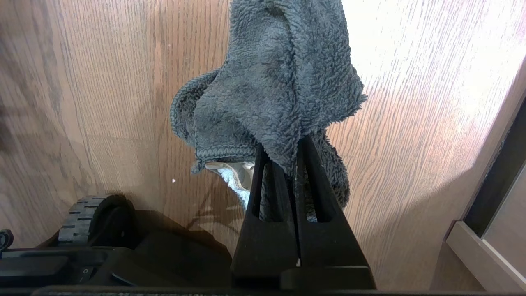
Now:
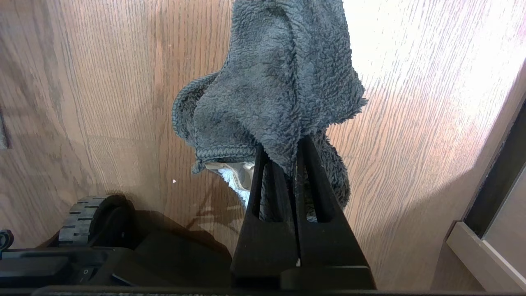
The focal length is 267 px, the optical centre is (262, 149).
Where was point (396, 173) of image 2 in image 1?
[396, 173]
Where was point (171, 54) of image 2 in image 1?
[170, 53]
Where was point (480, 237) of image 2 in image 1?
[479, 237]
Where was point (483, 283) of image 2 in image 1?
[483, 282]
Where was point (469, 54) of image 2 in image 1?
[468, 53]
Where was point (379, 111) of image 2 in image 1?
[379, 111]
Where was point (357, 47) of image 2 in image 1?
[356, 47]
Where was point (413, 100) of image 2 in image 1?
[412, 100]
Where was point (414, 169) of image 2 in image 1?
[413, 168]
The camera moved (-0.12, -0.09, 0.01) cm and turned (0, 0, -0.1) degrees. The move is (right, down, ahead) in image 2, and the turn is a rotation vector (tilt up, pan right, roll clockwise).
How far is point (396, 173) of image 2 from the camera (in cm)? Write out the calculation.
Match in image 1: (396, 173)
Lens distortion: small
With the camera's turn undone = (396, 173) rotated by (0, 0, 0.1) degrees = (396, 173)
Shift in x = 396 - 396 = 0 px, too small to triangulate
Depth by eye ~ 48.9 cm
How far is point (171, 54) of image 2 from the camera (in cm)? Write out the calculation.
Match in image 1: (170, 53)
Lens distortion: small
With the camera's turn undone = (170, 53) rotated by (0, 0, 0.1) degrees = (170, 53)
Shift in x = 170 - 171 = -1 px, too small to triangulate
Depth by eye ~ 42.7 cm
